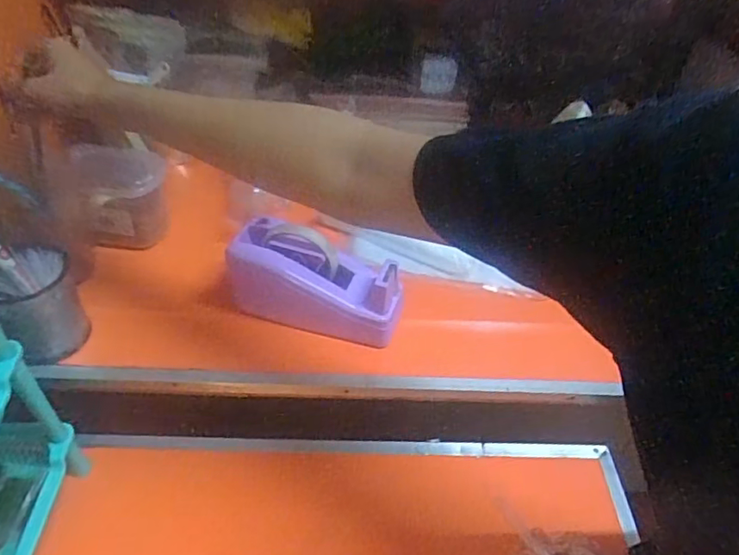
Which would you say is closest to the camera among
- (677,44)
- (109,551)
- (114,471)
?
(109,551)

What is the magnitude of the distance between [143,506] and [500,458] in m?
0.394

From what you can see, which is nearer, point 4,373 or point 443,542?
point 4,373

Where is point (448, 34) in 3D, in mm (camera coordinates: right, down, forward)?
(121, -372, 840)

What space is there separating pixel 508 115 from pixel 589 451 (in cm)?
55.6

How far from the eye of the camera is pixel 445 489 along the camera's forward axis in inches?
23.98

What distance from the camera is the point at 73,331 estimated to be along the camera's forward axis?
0.581 meters

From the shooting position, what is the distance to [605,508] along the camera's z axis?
59.3cm

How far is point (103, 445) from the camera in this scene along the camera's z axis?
62.3 cm

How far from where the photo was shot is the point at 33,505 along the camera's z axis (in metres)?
0.530

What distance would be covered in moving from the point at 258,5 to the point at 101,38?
0.224 metres

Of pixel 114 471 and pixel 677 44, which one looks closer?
pixel 114 471

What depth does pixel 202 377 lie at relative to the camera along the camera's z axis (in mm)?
585

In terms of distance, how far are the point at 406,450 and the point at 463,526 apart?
3.97 inches

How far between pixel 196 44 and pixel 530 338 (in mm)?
688

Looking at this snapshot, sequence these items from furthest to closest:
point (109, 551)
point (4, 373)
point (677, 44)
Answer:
point (677, 44)
point (109, 551)
point (4, 373)

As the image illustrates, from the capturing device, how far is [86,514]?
56.2cm

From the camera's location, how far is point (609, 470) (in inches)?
24.76

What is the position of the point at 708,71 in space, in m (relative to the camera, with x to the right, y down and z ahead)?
(0.483, -0.294, 0.783)

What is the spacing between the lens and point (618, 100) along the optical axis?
0.849 metres

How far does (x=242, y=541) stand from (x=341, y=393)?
17.8cm

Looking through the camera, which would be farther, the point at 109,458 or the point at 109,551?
the point at 109,458

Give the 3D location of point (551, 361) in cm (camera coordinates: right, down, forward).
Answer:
(21.9, 10.1, 66.0)
